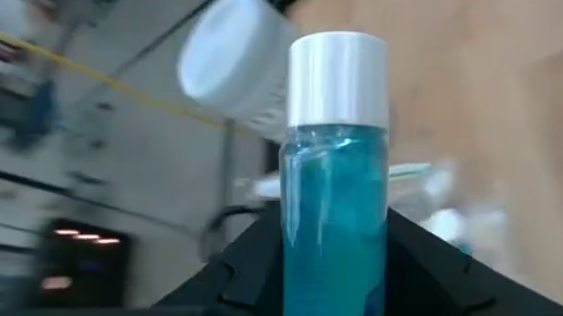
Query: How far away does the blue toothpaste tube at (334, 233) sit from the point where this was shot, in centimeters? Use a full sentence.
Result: The estimated depth of the blue toothpaste tube at (334, 233) from the camera is 7.9 cm.
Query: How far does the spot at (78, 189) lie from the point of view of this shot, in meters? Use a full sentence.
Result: Relative to the camera, the spot at (78, 189) sits at a depth of 3.258 m.
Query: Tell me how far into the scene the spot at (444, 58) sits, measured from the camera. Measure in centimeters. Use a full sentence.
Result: The estimated depth of the spot at (444, 58) from the camera is 44.0 cm.
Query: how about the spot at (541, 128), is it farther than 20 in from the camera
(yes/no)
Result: no
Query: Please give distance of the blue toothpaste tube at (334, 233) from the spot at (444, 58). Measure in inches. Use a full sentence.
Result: The 3D distance between the blue toothpaste tube at (334, 233) and the spot at (444, 58) comes to 16.3 in.
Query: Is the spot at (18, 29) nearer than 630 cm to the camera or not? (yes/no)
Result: yes
